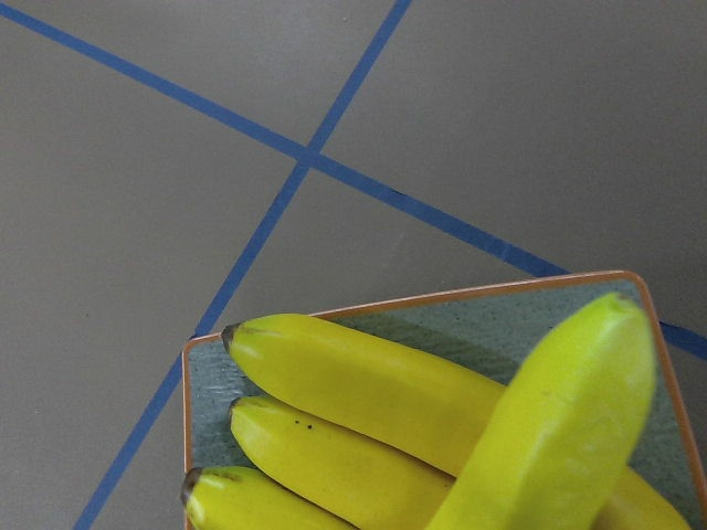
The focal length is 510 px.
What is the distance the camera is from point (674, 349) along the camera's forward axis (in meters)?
0.252

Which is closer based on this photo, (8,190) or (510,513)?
(510,513)

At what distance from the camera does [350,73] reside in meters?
0.340

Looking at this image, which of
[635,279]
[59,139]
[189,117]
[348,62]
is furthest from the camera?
[59,139]

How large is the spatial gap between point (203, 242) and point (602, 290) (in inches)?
9.48

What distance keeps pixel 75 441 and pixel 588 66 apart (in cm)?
39.1

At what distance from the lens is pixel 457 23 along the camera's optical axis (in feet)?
1.072

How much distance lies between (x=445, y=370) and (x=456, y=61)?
0.679 ft

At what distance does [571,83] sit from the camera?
29.8 cm

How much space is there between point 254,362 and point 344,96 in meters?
0.196

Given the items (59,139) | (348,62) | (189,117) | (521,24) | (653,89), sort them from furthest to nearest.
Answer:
1. (59,139)
2. (189,117)
3. (348,62)
4. (521,24)
5. (653,89)

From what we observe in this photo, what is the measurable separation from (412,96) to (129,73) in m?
0.223

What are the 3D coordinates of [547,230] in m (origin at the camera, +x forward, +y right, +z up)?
(0.282, 0.107, 0.020)

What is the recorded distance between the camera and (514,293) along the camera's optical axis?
0.219 meters

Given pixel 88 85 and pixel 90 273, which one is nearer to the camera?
pixel 90 273

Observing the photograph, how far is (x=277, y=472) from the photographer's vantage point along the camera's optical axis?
206mm

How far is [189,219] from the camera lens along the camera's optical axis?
346 mm

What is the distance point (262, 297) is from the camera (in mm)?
318

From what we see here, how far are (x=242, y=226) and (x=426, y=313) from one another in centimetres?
15.5

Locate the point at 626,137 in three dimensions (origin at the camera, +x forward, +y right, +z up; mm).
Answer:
(283, 151, 72)

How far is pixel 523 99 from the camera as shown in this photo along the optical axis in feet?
0.996

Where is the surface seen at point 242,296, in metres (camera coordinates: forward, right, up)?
(0.322, -0.070, -0.018)

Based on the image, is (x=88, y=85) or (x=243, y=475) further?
(x=88, y=85)
